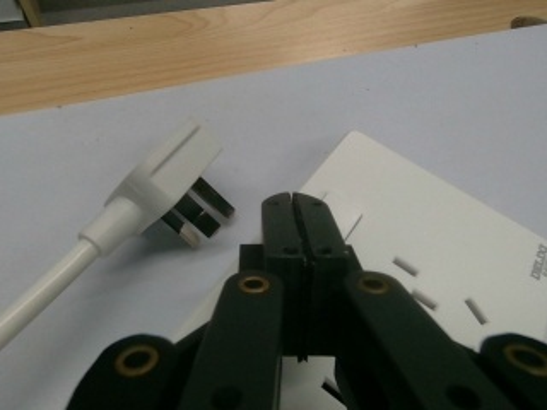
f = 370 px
What distance is the white power strip located at x=438, y=248 from the camera at?
0.123 m
Can you measure the white power strip located at x=438, y=248 to the spot at pixel x=347, y=231?
0.030 m
hey which is further back, the spot at pixel x=161, y=200 or the spot at pixel x=289, y=38
The spot at pixel x=289, y=38
Give the depth of the spot at pixel x=277, y=135 relative to the camera.
0.174 m
